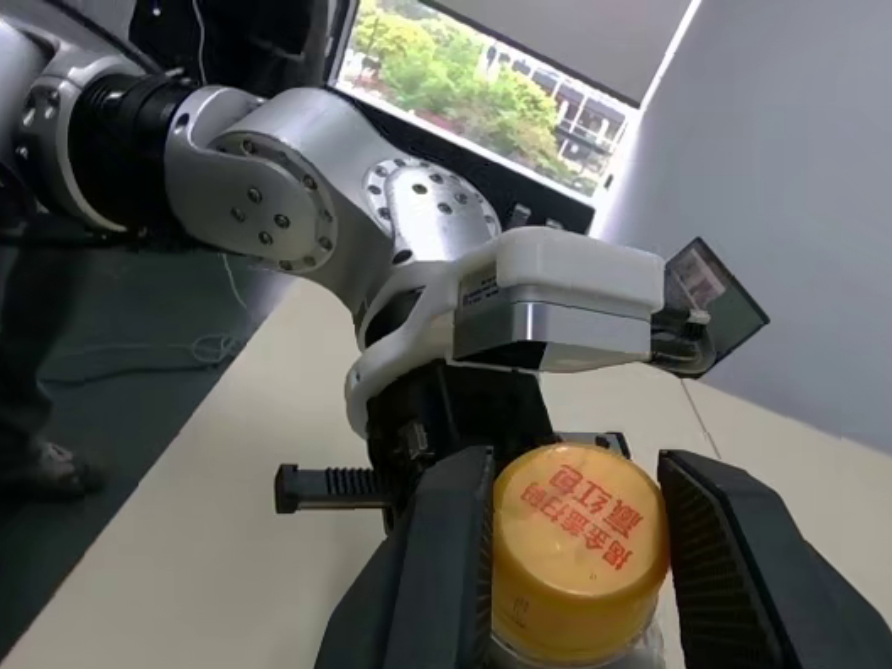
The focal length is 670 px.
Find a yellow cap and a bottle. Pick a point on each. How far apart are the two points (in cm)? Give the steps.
Yellow cap: pixel (578, 514), depth ≈ 9.4 cm
Bottle: pixel (553, 612), depth ≈ 8.7 cm
Difference across the image ≈ 1.2 cm
Depth difference = 9.4 - 8.7 = 0.7 cm
Total distance = √(difference across the image² + depth difference²) = √(1.2² + 0.7²) = 1.4 cm
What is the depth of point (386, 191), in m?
0.239
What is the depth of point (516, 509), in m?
0.093
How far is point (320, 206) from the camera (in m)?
0.233
